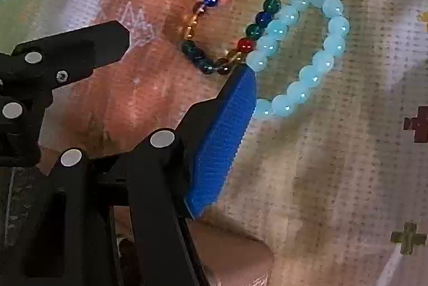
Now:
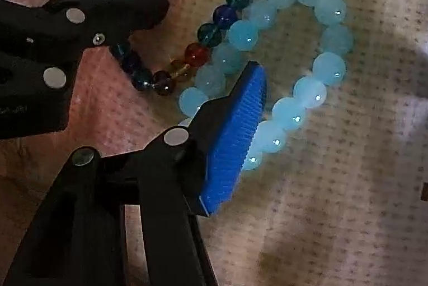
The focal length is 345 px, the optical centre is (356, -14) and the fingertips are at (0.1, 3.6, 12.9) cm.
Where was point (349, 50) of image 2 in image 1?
[347, 33]
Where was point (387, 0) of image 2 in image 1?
out of view
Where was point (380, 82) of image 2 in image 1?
[369, 51]
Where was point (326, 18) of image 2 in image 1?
[330, 14]
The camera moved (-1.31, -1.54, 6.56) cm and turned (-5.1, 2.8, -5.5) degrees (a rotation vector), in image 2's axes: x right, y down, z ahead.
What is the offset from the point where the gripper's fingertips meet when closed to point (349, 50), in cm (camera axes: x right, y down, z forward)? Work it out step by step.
Match in image 1: (347, 33)
Lens distortion: small
Without the rotation = (347, 33) rotated by (5.1, -2.8, 5.5) degrees = (327, 0)
Parallax in y = 0 - 50 = -50 px
Pixels from centre = 0 - (-14) = 14 px
Depth = (focal length * move down - pixels from centre * move ahead) / parallax = (345 * (-1.54) - 14 * 6.56) / (-50) = (-531.3 - 91.84) / (-50) = -623.14 / (-50) = 12.5 cm
Right of the camera = (x - centre x) * depth / focal length = (349 - 356) * 12.5 / 345 = -0.3 cm
Down from the camera = (y - centre y) * depth / focal length = (50 - (-14)) * 12.5 / 345 = 2.3 cm
Offset = (right, down, depth) - fingertips = (-0.3, 2.3, 12.5) - (0.1, 3.6, 12.9) = (-0.4, -1.3, -0.4) cm
Between the fingers? maybe
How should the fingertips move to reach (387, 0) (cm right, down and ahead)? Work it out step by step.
Match in image 1: out of view, so can't triangulate
Depth ~ 13.0 cm
Right of the camera = (x - centre x) * depth / focal length = (387 - 356) * 13.0 / 345 = 1.2 cm
Down from the camera = (y - centre y) * depth / focal length = (0 - (-14)) * 13.0 / 345 = 0.5 cm
Offset = (right, down, depth) - fingertips = (1.2, 0.5, 13.0) - (0.1, 3.6, 12.9) = (1.1, -3.1, 0.1) cm
Between the fingers? no
